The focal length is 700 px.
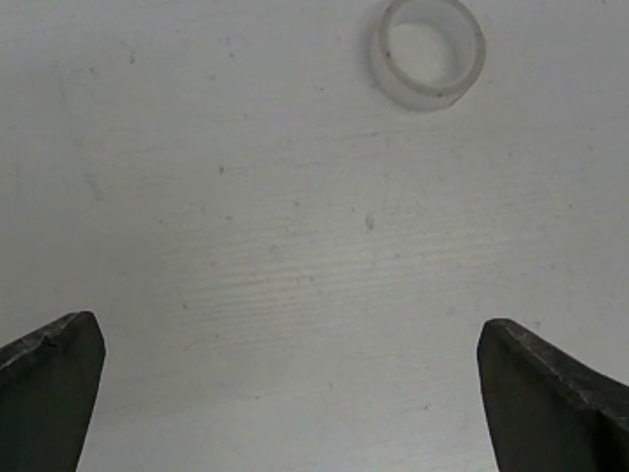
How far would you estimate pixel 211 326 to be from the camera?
29.2 cm

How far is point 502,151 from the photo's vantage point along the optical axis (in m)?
0.327

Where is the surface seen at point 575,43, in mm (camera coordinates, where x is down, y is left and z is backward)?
(-95, -128, -343)

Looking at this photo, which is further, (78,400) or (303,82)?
(303,82)

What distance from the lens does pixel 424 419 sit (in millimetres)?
299

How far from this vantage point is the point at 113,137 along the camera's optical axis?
299 millimetres

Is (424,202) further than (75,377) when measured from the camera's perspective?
Yes

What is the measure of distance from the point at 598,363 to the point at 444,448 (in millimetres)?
83

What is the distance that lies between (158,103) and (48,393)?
204 millimetres

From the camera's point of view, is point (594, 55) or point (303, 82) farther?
point (594, 55)

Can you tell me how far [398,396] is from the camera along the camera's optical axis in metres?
0.299

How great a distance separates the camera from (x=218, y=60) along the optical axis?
313 mm

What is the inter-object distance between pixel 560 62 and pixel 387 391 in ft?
0.592

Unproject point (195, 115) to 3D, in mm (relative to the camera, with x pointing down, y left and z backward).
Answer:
(-53, 52, -307)

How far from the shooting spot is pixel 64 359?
0.422 ft

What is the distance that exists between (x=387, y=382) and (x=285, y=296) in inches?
2.29

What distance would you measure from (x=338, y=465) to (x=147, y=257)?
119mm

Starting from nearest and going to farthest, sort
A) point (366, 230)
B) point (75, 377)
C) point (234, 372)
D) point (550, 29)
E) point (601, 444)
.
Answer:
point (601, 444)
point (75, 377)
point (234, 372)
point (366, 230)
point (550, 29)

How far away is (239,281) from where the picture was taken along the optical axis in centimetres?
29.7

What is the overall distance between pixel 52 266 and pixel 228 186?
0.265ft

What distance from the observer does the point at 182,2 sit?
315 mm

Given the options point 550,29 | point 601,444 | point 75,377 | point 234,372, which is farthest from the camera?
point 550,29

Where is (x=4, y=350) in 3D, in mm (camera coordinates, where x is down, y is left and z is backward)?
(20, 53, -118)
